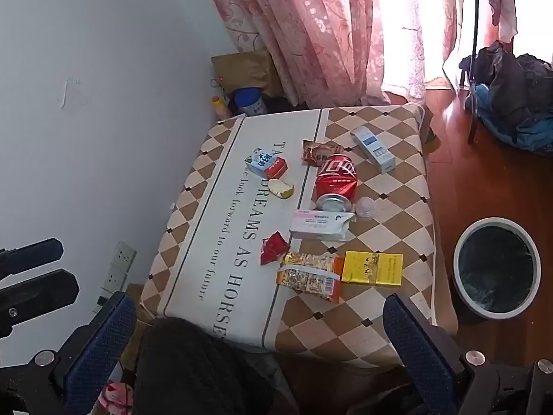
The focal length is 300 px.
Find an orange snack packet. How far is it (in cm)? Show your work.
Location: (310, 276)
Edge pixels: (279, 269), (340, 280)
Apparent size = √((340 - 279)² + (280 - 269)²) = 62 px
Actual size ≈ 10.5 cm
Depth = focal length × actual size / apparent size = 300 × 10.5 / 62 = 50.8 cm
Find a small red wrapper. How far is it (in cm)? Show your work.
Location: (272, 248)
Edge pixels: (260, 256), (285, 240)
Apparent size = √((285 - 260)² + (256 - 240)²) = 30 px
Actual size ≈ 5.6 cm
Depth = focal length × actual size / apparent size = 300 × 5.6 / 30 = 56.0 cm
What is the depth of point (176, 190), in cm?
120.0
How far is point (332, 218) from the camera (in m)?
0.51
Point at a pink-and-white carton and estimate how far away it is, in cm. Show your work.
Location: (321, 223)
Edge pixels: (290, 223), (348, 226)
Apparent size = √((348 - 290)² + (226 - 223)²) = 58 px
Actual size ≈ 10.5 cm
Depth = focal length × actual size / apparent size = 300 × 10.5 / 58 = 54.3 cm
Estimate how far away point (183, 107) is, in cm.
120.4
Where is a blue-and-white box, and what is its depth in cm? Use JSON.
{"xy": [373, 148], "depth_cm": 55.5}
